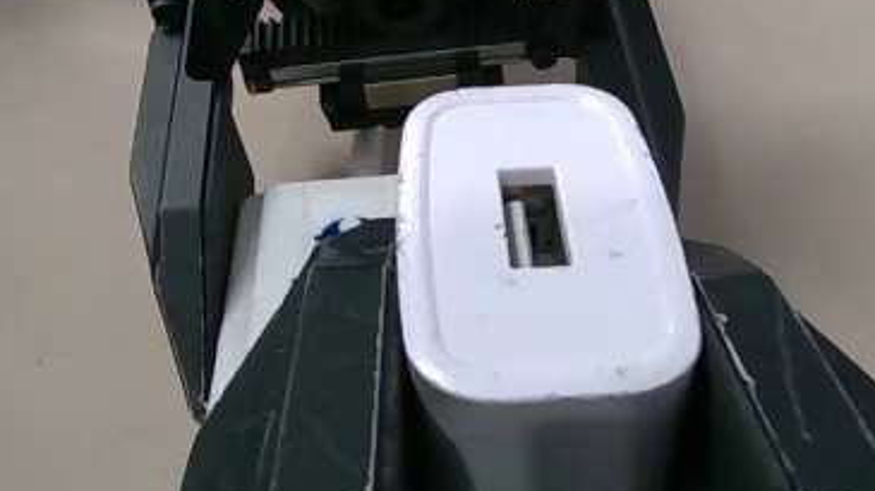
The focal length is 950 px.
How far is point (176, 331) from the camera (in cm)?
12.9
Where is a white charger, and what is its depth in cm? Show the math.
Pixel: (542, 279)
Opposite edges: (414, 386), (692, 367)
Size in the image = sqrt((692 - 414)**2 + (386 - 367)**2) = 279 px
Physical size ~ 2.0 cm
Distance = focal length * physical size / size in the image = 950 * 2.0 / 279 = 6.8 cm
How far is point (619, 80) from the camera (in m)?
0.149
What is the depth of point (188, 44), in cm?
15.2
